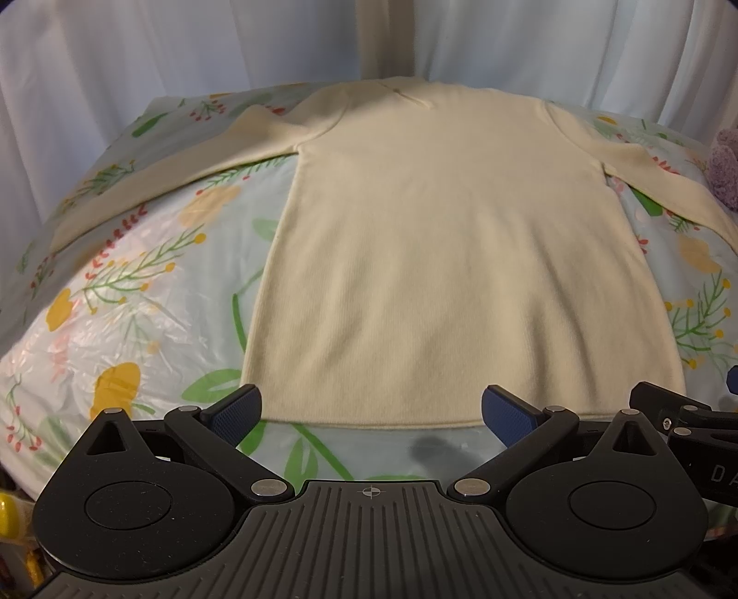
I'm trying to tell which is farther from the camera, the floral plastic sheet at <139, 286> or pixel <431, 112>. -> pixel <431, 112>
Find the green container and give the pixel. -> no green container visible
